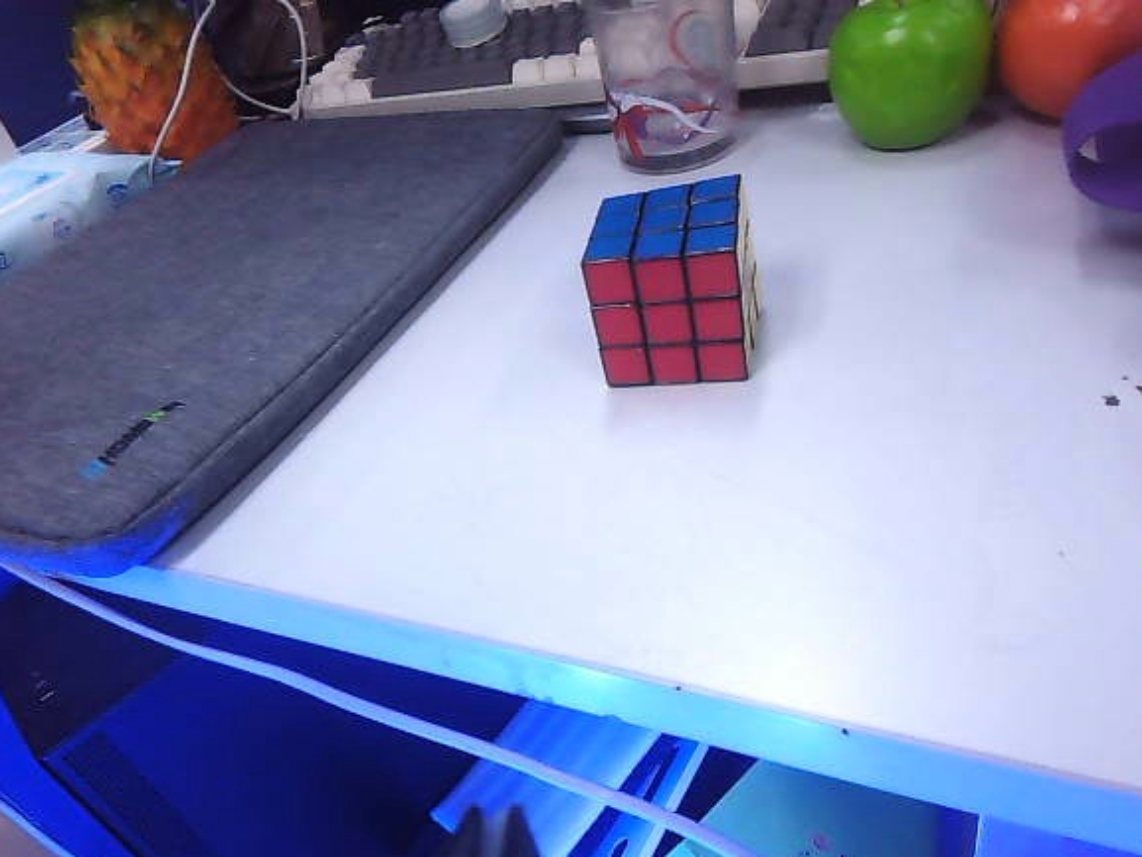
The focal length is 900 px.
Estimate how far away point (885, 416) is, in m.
0.317
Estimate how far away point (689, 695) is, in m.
0.247
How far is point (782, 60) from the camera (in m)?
0.525
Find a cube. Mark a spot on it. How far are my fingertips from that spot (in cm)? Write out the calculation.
Where the fingertips would meet: at (493, 822), depth ≈ 9.6 cm
Cube: at (669, 258), depth ≈ 32.2 cm
Forward = object depth - fingertip depth = 32.2 - 9.6 = 22.6 cm
Right of the fingertips ≈ 4.2 cm
Down from the fingertips ≈ -11.4 cm
Straight-line distance = sqrt(forward^2 + right^2 + down^2) = sqrt(22.6^2 + 4.2^2 + (-11.4)^2) = 25.7 cm
